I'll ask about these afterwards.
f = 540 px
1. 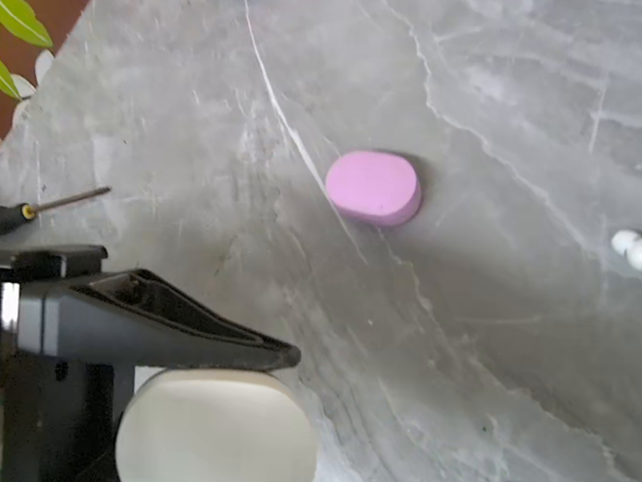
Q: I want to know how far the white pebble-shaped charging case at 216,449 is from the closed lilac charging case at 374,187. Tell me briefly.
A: They're about 22.2 centimeters apart.
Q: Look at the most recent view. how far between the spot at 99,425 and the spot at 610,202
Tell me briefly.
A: I'd say 28.5 centimeters.
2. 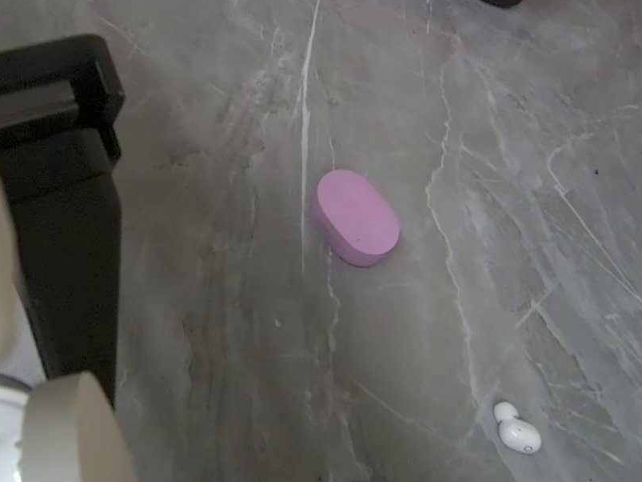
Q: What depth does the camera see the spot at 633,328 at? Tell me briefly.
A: 40.3 centimeters from the camera.
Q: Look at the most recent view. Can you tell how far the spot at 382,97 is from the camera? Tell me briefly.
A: Approximately 42.5 centimeters.
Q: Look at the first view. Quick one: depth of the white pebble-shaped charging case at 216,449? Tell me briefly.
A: 15.8 centimeters from the camera.
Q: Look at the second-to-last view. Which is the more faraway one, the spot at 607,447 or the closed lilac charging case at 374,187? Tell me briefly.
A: The closed lilac charging case at 374,187, by depth.
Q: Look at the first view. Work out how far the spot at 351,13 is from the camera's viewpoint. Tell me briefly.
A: Around 44.4 centimeters.
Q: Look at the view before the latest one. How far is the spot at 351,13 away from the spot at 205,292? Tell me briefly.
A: Approximately 24.1 centimeters.
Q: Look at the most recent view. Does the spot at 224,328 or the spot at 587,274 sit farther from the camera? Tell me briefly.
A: I think the spot at 587,274.
